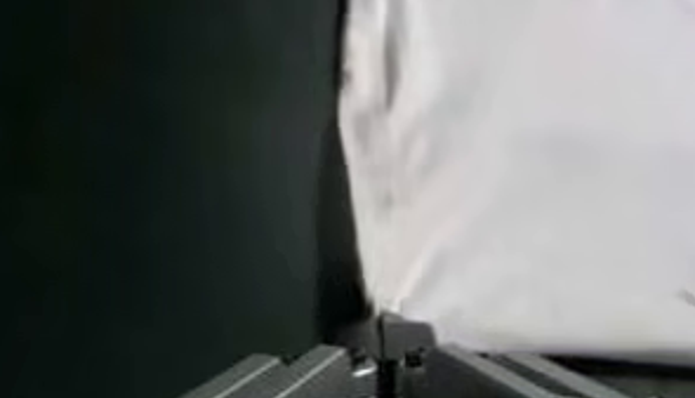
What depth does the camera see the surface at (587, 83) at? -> 36.2 centimetres
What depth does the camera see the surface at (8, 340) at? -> 20.8 centimetres
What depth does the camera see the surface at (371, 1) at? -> 37.3 centimetres
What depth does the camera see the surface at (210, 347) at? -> 22.0 centimetres
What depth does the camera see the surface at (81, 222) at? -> 24.2 centimetres
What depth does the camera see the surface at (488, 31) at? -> 37.8 centimetres
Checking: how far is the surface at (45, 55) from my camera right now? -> 29.8 centimetres
